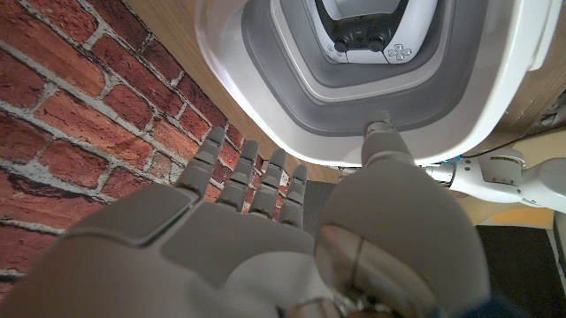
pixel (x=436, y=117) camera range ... 0.229m
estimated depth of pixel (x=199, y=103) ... 0.567m
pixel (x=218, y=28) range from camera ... 0.169m
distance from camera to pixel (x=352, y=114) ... 0.302m
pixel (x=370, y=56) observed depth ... 0.279m
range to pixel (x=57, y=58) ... 0.333m
